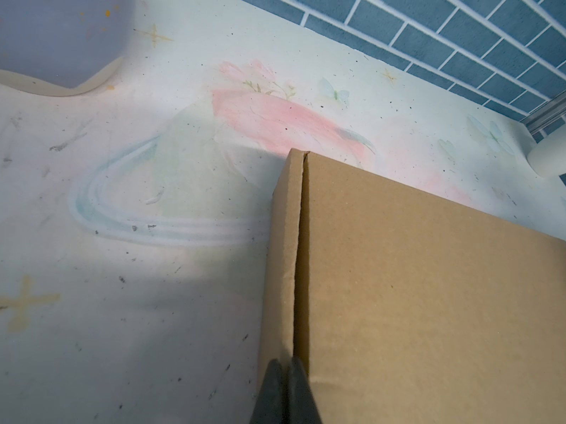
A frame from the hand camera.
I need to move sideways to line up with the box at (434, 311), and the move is 0.077m to the right.
